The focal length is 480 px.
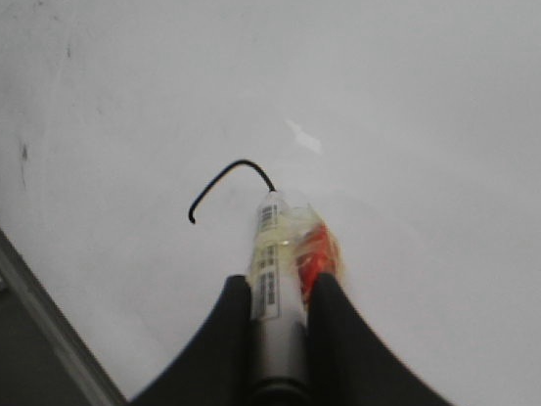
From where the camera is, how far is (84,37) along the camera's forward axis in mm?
297

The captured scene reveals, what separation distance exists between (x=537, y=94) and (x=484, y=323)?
0.277 feet

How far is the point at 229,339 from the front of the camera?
85mm

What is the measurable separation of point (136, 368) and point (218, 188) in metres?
0.107

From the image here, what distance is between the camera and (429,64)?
0.187 metres

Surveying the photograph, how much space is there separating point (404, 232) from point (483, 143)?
0.045m

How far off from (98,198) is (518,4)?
0.232m

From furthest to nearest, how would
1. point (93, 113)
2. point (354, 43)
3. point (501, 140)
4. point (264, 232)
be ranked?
point (93, 113)
point (354, 43)
point (501, 140)
point (264, 232)

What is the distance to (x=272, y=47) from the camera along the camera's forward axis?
226 mm

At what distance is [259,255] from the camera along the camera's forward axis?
0.398ft

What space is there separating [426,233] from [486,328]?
0.129 ft

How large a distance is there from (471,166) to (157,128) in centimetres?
16.3

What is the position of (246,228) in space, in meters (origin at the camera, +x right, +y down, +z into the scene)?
(-0.012, 0.012, 0.229)

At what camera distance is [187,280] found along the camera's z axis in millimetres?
246

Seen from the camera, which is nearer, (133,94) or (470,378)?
(470,378)

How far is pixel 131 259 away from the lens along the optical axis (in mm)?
267

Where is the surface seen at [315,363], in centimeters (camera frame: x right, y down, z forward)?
(0.9, 3.2, 9.7)

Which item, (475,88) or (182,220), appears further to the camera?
(182,220)

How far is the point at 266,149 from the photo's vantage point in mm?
225

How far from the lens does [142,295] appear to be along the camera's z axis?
0.262m

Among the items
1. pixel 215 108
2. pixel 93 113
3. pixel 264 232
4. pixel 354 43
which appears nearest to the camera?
pixel 264 232

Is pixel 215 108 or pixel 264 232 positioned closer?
pixel 264 232

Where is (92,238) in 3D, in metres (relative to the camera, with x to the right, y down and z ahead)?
(-0.103, 0.020, 0.284)
